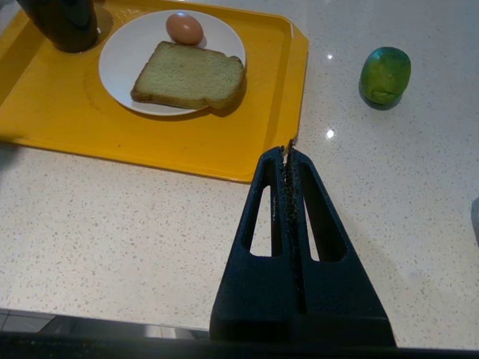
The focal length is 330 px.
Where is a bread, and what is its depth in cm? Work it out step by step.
Position in the image: (190, 78)
Edges: (142, 70), (242, 83)
Apparent size = √((242 − 142)² + (83 − 70)²) = 101 px
True size ≈ 13.8 cm
Depth = focal length × true size / apparent size = 330 × 13.8 / 101 = 45.1 cm
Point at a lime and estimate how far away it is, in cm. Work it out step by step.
Position in the image: (386, 70)
Edges: (376, 102), (394, 47)
Apparent size = √((394 − 376)² + (102 − 47)²) = 58 px
True size ≈ 7.3 cm
Depth = focal length × true size / apparent size = 330 × 7.3 / 58 = 41.5 cm
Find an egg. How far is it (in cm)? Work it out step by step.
Position in the image: (183, 25)
Edges: (166, 22), (202, 36)
Apparent size = √((202 − 166)² + (36 − 22)²) = 39 px
True size ≈ 5.6 cm
Depth = focal length × true size / apparent size = 330 × 5.6 / 39 = 47.4 cm
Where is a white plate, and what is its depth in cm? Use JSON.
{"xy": [128, 48], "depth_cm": 47.3}
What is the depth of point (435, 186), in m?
0.406
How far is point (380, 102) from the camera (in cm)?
44.0
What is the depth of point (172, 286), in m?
0.341
